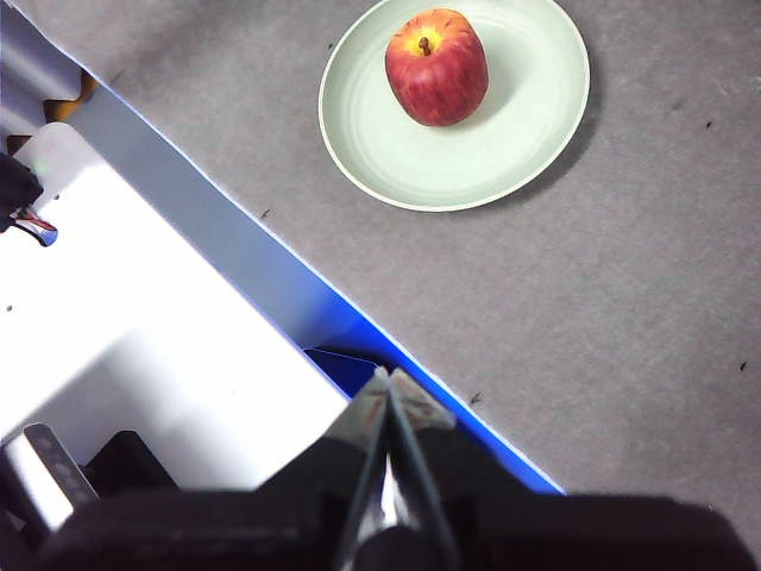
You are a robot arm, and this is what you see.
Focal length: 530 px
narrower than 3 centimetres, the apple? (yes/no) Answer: No
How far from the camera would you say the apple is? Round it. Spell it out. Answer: Thirty-six centimetres
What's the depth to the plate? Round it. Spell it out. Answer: Forty centimetres
